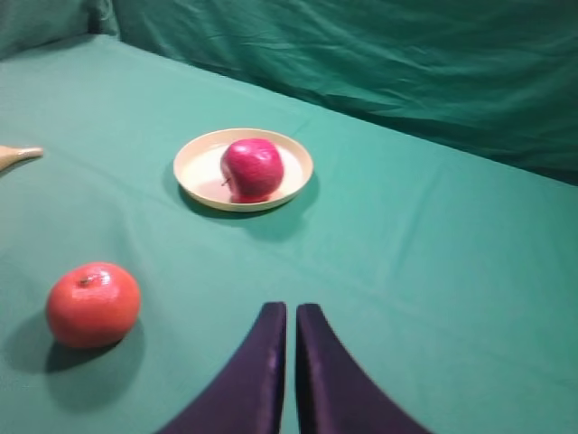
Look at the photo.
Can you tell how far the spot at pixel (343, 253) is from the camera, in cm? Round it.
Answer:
51 cm
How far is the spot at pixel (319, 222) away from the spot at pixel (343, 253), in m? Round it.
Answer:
0.06 m
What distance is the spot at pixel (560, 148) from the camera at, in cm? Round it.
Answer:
66 cm
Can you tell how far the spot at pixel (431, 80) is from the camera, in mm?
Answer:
699 mm
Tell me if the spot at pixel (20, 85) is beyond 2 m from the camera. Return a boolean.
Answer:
false
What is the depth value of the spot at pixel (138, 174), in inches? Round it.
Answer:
24 in
